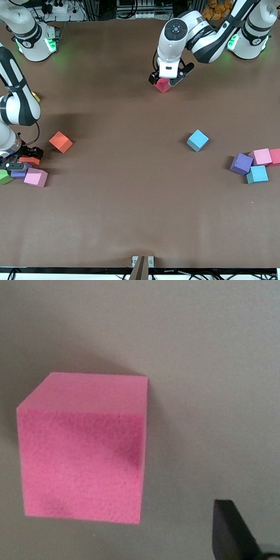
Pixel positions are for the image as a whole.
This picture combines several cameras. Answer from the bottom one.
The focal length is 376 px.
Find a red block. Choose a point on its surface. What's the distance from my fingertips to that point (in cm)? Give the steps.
Where the fingertips would meet: pixel (104, 518), depth ≈ 16.4 cm
Red block: pixel (83, 448), depth ≈ 16.9 cm
Forward = object depth − fingertip depth = 16.9 − 16.4 = 0.5 cm
Right of the fingertips ≈ -1.0 cm
Down from the fingertips ≈ -3.0 cm
Total distance = √(forward² + right² + down²) = √(0.5² + (-1.0)² + (-3.0)²) = 3.2 cm
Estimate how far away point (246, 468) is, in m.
0.235
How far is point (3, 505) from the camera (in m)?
0.260
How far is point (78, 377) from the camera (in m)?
0.216
